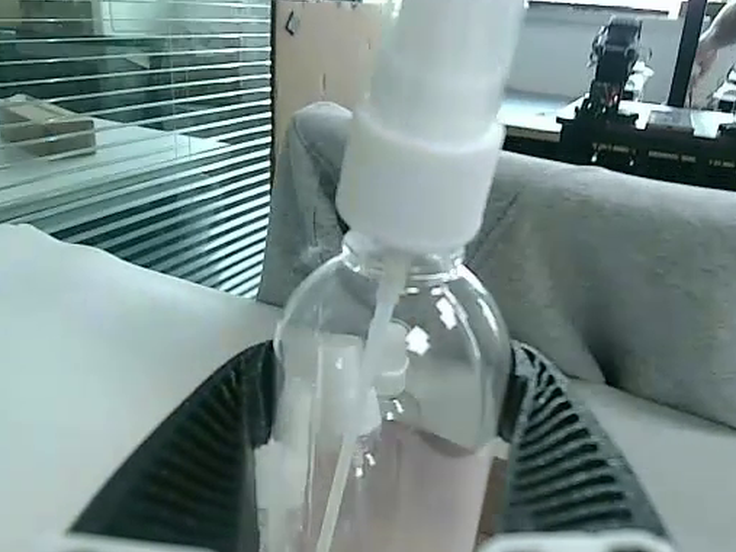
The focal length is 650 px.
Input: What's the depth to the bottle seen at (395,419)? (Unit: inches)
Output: ~4.7 in.
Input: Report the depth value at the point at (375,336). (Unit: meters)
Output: ~0.114 m.
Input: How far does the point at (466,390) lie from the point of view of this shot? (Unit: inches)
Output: ~4.7 in.
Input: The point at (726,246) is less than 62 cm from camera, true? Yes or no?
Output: Yes.
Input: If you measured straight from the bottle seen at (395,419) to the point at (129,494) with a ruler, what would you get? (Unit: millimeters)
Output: ~48 mm.
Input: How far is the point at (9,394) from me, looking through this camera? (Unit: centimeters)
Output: ~49.1 cm.
